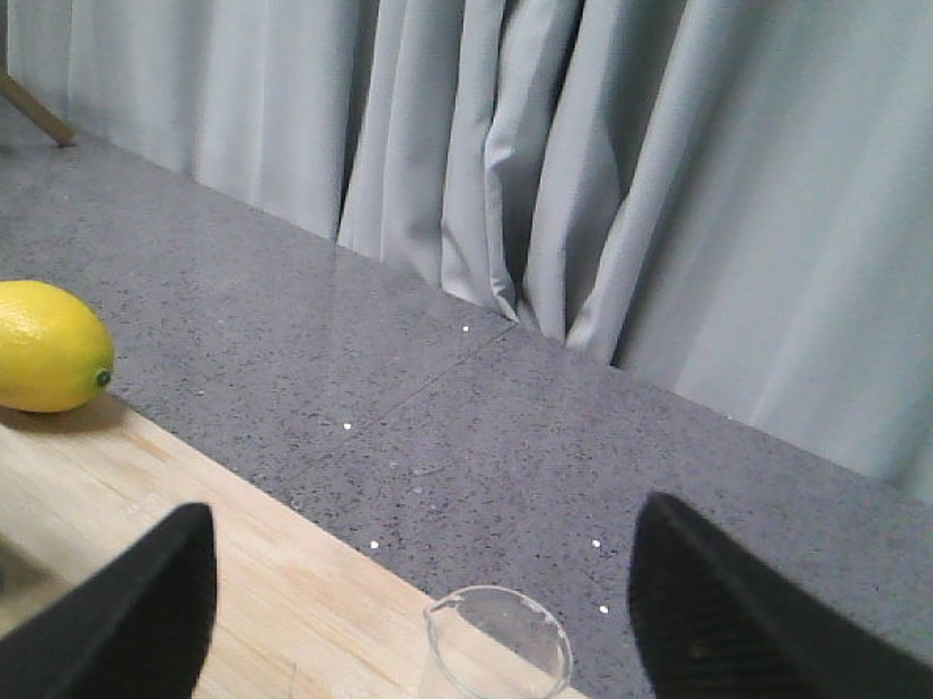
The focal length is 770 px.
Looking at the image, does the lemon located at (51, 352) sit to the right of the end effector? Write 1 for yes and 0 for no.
0
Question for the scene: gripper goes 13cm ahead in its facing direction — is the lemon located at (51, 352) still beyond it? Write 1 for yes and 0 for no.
1
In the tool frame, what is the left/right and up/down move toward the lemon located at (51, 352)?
18.3cm left; 6.5cm down
